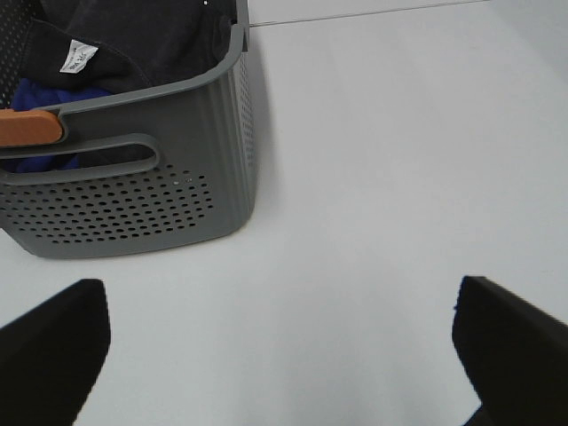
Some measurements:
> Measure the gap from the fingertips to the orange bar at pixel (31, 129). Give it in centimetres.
About 23.5 centimetres straight-line.
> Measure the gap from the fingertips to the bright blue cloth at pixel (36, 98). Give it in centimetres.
About 44.0 centimetres straight-line.
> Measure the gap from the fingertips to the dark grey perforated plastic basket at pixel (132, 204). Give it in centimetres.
About 27.3 centimetres straight-line.
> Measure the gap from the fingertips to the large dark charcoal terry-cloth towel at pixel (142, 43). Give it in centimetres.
About 42.6 centimetres straight-line.
